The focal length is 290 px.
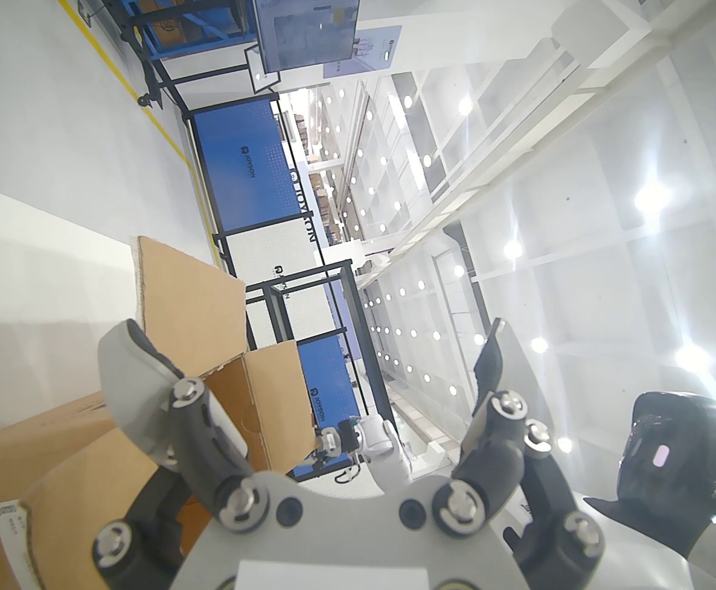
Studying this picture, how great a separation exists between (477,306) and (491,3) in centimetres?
443.0

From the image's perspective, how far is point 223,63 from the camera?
277.7 cm

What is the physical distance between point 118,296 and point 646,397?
3.079 ft

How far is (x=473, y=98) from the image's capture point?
465.4cm

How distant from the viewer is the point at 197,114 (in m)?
3.133

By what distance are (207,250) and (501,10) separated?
382.2 cm

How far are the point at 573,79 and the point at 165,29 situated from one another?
4.304m

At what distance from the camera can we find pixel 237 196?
3121mm

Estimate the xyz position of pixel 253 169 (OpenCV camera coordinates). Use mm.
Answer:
(-1147, -1379, 3172)

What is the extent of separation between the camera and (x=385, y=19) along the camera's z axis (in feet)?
9.039

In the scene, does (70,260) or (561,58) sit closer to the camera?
(70,260)

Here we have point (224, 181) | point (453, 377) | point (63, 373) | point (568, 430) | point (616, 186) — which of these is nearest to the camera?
point (63, 373)

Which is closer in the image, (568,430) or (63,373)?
(63,373)

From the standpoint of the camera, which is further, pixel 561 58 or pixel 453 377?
pixel 453 377

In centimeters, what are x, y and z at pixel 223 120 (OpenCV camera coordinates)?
(-148.3, -192.7, 316.9)

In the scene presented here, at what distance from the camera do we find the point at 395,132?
18.531 ft

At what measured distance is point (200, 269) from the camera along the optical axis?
0.293 metres

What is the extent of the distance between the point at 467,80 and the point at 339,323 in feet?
14.406

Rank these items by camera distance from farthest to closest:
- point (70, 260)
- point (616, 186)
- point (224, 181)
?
point (616, 186), point (224, 181), point (70, 260)

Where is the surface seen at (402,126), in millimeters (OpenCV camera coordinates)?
(850, -3175, 5546)

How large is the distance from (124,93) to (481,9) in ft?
10.936

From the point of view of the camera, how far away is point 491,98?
455.5cm

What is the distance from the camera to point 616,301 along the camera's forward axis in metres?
3.779
